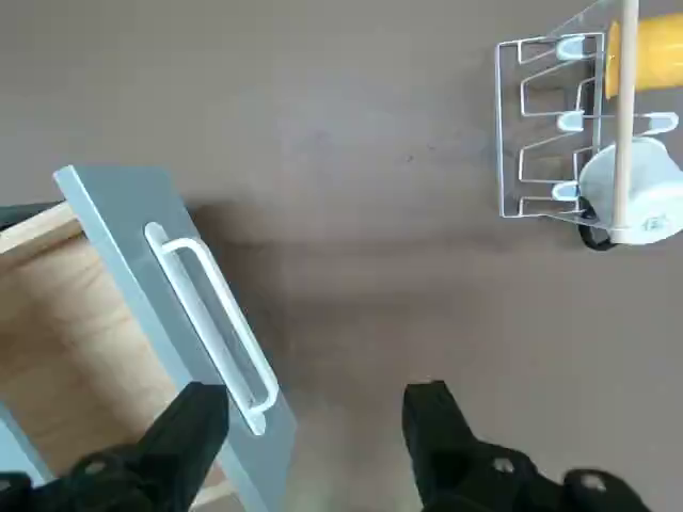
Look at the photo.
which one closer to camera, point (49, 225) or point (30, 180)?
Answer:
Should be point (49, 225).
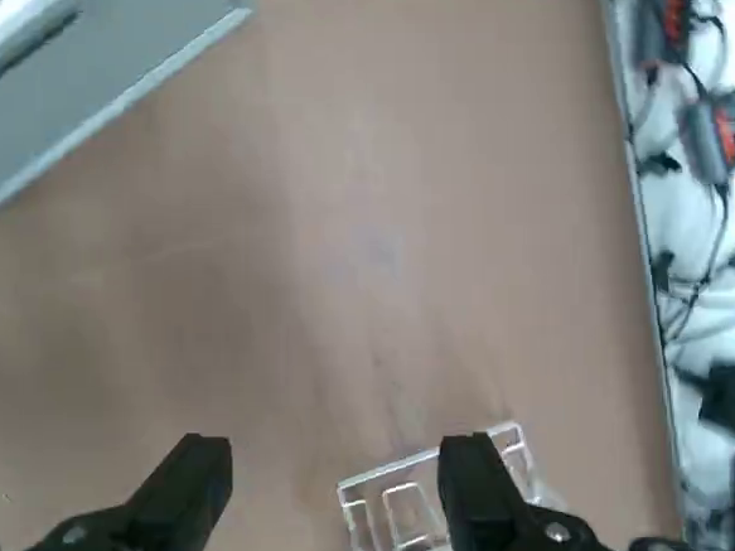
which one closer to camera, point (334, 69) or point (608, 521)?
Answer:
Should be point (334, 69).
